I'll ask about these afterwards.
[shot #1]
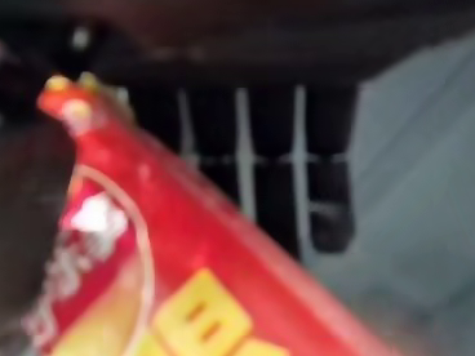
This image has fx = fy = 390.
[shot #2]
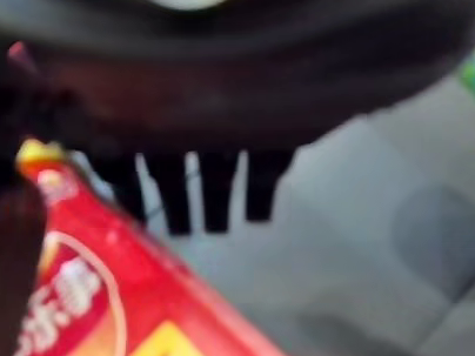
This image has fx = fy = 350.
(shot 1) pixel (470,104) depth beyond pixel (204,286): 31.4 cm
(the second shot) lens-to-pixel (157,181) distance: 10.2 cm
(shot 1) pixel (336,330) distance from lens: 8.3 cm
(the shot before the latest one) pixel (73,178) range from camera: 8.0 cm
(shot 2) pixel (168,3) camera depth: 5.0 cm
